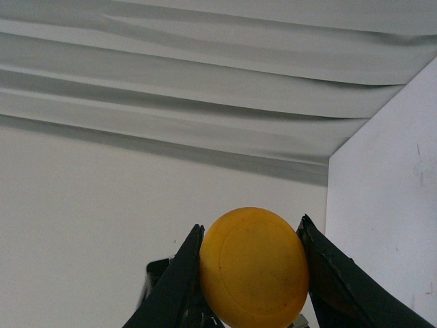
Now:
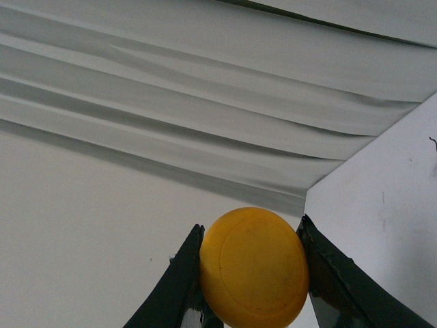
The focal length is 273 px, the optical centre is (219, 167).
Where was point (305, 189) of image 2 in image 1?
[327, 156]
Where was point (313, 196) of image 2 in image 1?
[337, 162]
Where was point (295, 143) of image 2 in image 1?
[312, 104]
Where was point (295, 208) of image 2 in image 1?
[318, 177]
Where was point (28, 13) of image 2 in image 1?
out of view
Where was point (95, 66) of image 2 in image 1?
[90, 42]
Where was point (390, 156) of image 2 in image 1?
[423, 103]
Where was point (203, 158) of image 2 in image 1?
[215, 133]
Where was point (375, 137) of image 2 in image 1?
[404, 85]
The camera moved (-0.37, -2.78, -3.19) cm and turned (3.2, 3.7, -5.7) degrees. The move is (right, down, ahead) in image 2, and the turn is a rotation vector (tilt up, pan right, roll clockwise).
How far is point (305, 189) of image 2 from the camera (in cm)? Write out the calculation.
In image 1: (327, 156)
Lens distortion: small
Corrected for the turn = (327, 156) rotated by (-3.2, -3.7, 5.7) degrees = (307, 181)
Disparity in y = 181 − 189 = -8 px, too small to triangulate
Estimated depth ≈ 85.6 cm
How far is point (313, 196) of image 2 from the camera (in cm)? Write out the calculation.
In image 1: (337, 162)
Lens distortion: small
Corrected for the turn = (337, 162) rotated by (-3.2, -3.7, 5.7) degrees = (316, 188)
Disparity in y = 188 − 196 = -8 px, too small to triangulate
Estimated depth ≈ 81.3 cm
